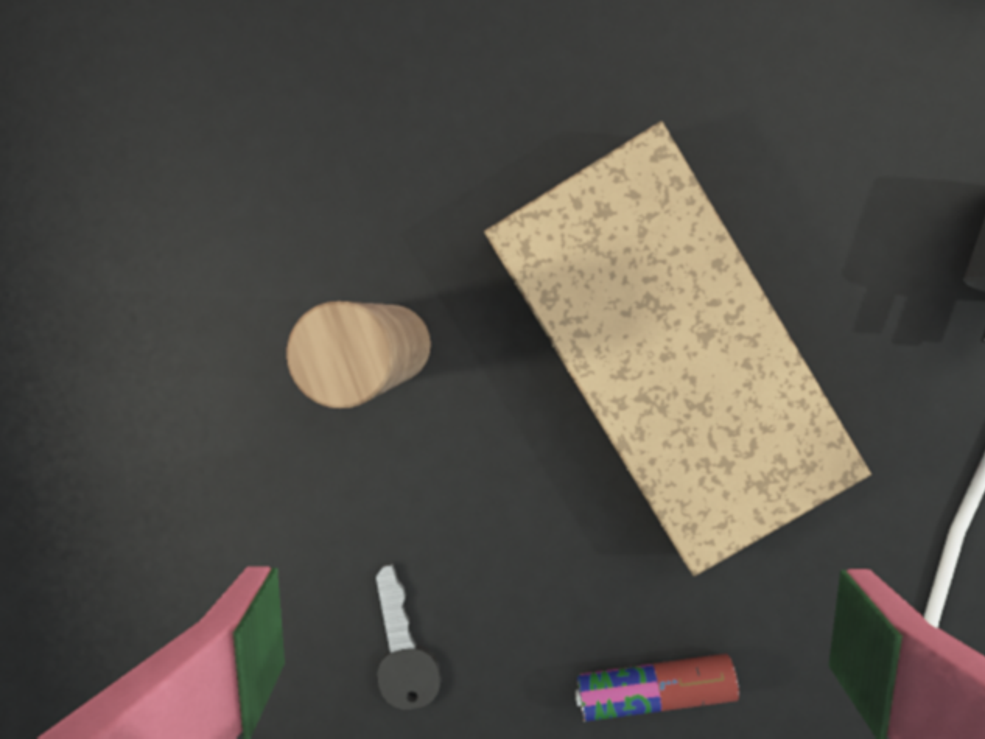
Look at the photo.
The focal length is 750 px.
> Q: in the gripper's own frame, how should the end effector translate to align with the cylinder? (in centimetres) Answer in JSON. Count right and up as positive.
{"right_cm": -4.6, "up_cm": 4.1}
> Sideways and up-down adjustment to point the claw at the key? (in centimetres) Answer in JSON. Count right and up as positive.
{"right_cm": -4.4, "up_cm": -7.3}
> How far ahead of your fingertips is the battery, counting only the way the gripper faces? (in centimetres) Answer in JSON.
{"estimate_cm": 7.9}
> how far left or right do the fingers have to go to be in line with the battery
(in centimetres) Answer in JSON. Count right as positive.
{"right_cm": 3.8}
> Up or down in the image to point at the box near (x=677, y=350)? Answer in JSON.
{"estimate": "up"}
